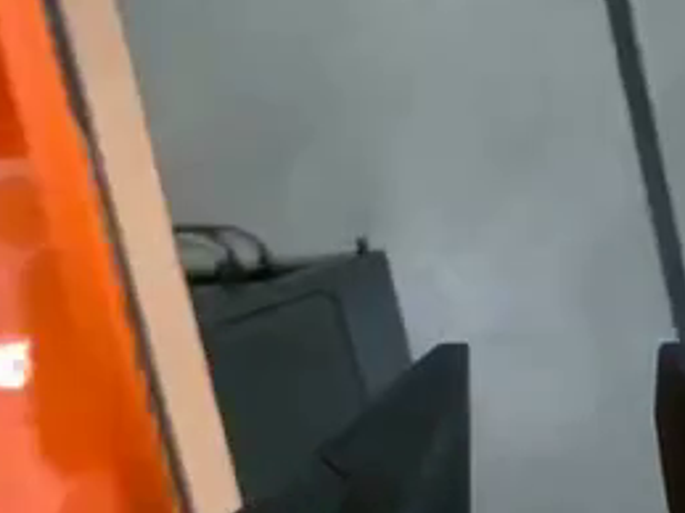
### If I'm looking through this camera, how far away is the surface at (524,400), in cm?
131.8 cm

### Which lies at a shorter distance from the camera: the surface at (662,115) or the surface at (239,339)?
the surface at (239,339)

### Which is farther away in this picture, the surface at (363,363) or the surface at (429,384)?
the surface at (363,363)

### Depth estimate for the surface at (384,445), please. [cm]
7.8 cm

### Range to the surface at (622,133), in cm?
147.8 cm

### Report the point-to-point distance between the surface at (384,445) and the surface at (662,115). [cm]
155.7 cm

